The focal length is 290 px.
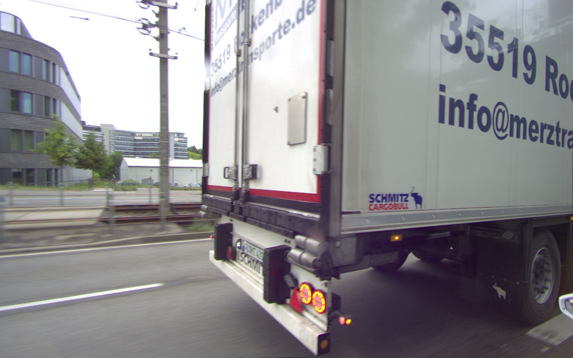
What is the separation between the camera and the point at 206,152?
1.09m

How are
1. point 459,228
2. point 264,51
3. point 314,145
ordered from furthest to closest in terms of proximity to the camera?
point 459,228 > point 314,145 > point 264,51

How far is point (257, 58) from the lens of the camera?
4.05ft

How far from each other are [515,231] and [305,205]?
8.93 ft

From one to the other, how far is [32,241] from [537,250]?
8790 mm

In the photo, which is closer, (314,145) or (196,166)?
(196,166)

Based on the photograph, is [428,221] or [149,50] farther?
[428,221]

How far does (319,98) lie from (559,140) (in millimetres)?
3265

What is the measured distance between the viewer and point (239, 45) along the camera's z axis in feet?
3.92

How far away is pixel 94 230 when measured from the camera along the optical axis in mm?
7335

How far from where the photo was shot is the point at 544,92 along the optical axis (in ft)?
9.54

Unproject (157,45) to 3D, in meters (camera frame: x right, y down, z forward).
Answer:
(-0.50, -0.50, 1.13)

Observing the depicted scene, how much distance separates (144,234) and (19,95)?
32.9 m

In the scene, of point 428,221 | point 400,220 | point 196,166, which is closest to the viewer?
point 196,166

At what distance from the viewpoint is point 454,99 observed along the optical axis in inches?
84.8

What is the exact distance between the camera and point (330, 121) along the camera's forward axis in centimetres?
152

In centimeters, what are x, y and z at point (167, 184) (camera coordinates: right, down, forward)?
(-42, 1, 101)

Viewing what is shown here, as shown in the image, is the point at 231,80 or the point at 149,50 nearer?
the point at 149,50

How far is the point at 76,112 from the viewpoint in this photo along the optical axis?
47643mm

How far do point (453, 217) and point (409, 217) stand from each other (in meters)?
0.53

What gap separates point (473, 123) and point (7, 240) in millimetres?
8585

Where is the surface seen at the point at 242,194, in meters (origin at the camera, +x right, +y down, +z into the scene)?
(-0.20, 0.06, 1.27)

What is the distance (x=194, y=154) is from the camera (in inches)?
42.1
